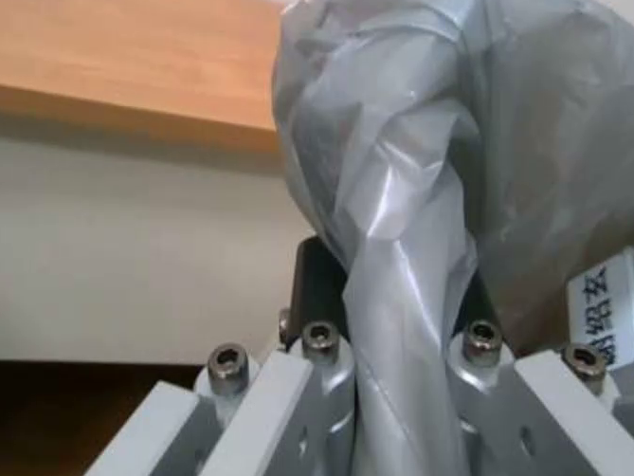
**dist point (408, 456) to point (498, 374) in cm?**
Approximately 2.2 cm.

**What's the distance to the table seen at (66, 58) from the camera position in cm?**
Approximately 26.9 cm.

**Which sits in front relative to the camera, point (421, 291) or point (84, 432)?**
Point (421, 291).

